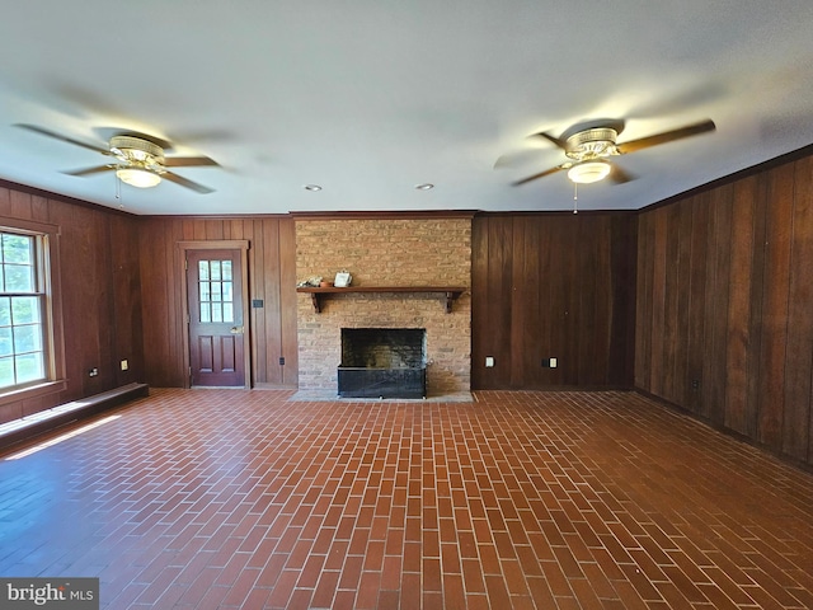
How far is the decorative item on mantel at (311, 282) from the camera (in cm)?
442.6
